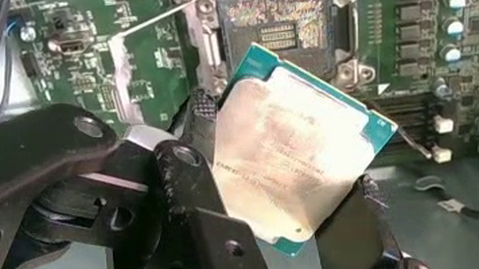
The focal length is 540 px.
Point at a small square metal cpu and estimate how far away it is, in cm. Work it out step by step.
Pixel: (296, 141)
Edge pixels: (218, 116), (346, 192)
Apparent size = √((346 − 218)² + (192 − 116)²) = 149 px
Physical size ≈ 4.1 cm
Depth = focal length × physical size ÷ apparent size = 540 × 4.1 ÷ 149 = 14.9 cm
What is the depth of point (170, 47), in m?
0.29
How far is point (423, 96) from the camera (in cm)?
30.4
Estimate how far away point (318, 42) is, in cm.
28.4
